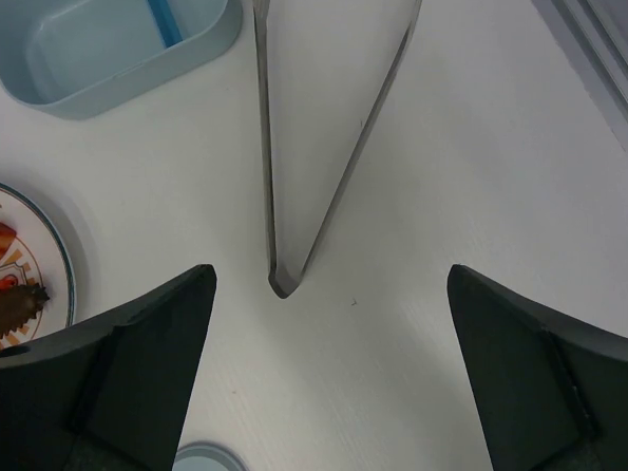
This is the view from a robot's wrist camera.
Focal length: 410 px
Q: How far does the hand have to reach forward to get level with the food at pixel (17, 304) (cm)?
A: About 7.1 centimetres.
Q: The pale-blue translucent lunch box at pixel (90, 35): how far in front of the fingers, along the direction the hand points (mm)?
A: About 260 millimetres.
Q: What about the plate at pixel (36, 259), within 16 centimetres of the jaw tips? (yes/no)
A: No.
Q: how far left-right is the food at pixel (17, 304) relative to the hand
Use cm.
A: 23.8 centimetres to the left.
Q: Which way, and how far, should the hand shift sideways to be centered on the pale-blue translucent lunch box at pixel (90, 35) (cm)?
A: 20.2 centimetres to the left.
